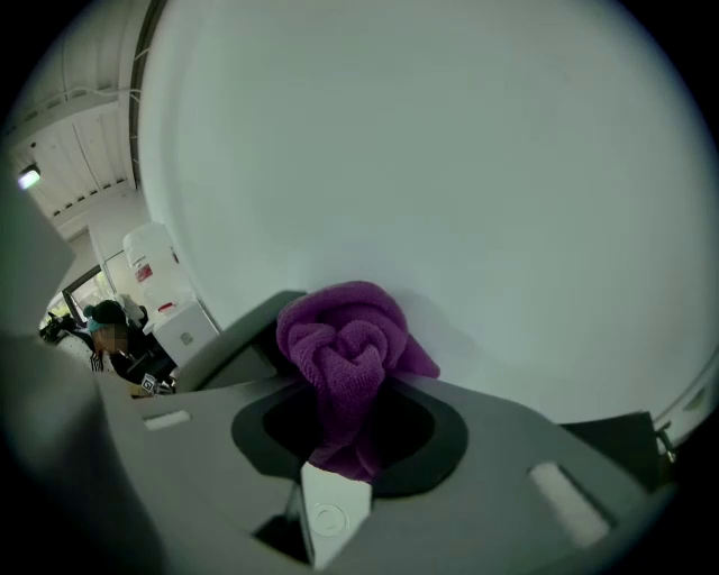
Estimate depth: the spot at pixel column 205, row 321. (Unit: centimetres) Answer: 71.6cm.
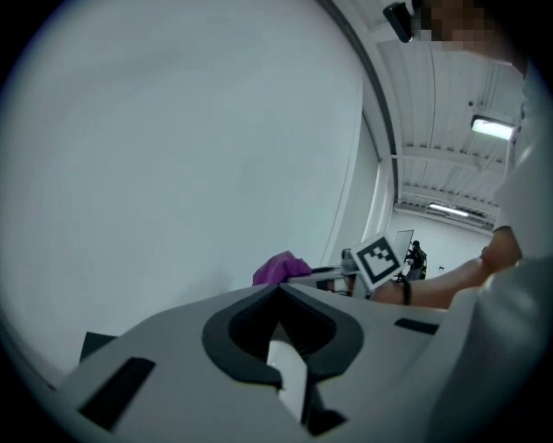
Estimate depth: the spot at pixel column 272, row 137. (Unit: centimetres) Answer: 33.8cm.
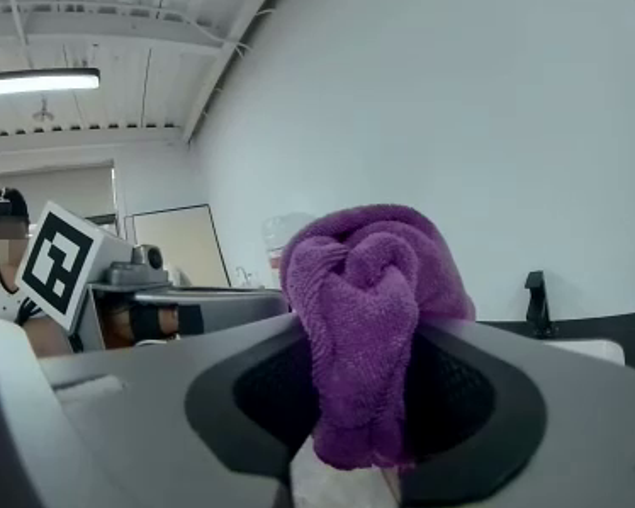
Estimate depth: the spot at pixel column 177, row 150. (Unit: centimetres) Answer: 352.2cm.
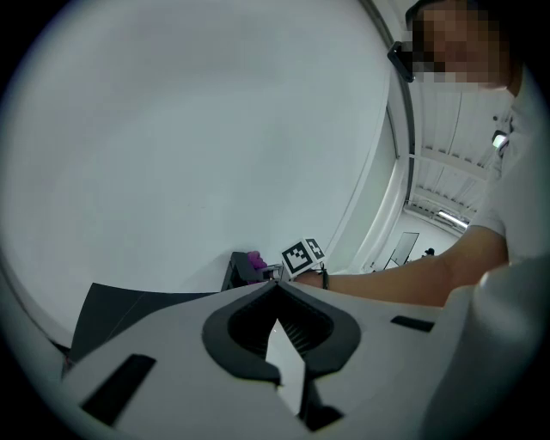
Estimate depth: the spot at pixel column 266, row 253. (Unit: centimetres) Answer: 44.2cm.
